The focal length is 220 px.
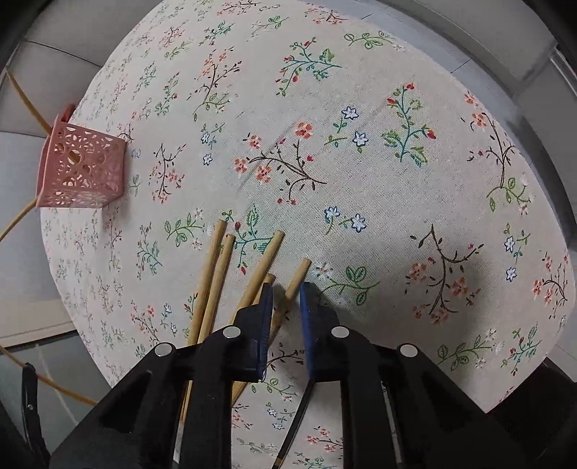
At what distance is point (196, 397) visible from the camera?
0.046m

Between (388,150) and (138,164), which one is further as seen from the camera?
(138,164)

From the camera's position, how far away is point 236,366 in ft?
0.211

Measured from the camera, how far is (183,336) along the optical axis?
0.161 m

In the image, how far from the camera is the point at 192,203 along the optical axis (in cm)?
15.2

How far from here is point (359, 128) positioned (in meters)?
0.112

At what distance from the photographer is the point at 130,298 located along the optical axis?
188 millimetres

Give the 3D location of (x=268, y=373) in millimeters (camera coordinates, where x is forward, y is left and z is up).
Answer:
(135, 15, -97)

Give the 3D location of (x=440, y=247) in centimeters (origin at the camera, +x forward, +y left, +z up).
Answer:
(10.0, -8.1, -0.6)

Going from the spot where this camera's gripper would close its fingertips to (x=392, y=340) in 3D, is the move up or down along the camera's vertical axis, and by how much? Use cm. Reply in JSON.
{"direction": "down", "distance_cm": 2.4}

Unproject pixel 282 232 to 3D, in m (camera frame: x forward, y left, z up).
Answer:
(0.129, 0.004, 0.002)

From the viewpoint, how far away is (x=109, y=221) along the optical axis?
7.89 inches

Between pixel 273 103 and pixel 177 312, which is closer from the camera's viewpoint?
pixel 273 103

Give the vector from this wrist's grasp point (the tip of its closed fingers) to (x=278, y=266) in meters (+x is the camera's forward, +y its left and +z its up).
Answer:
(0.001, 0.008, 0.018)

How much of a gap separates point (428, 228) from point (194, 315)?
16.8 cm

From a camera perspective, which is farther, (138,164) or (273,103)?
(138,164)

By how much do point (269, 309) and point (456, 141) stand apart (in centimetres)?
13.8

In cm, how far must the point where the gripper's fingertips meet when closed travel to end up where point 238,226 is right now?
5.5

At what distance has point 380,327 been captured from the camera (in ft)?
0.366

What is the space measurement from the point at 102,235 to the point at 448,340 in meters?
0.356

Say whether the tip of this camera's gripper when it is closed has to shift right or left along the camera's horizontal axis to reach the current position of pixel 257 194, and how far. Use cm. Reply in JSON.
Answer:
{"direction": "left", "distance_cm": 2.1}

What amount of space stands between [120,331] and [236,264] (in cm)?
22.0

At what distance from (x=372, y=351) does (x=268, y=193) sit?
0.101 metres

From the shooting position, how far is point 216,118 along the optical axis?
144mm

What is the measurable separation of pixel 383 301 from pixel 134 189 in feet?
0.764

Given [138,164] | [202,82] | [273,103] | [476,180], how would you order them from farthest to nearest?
[138,164], [202,82], [273,103], [476,180]

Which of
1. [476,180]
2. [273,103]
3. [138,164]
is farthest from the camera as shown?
[138,164]
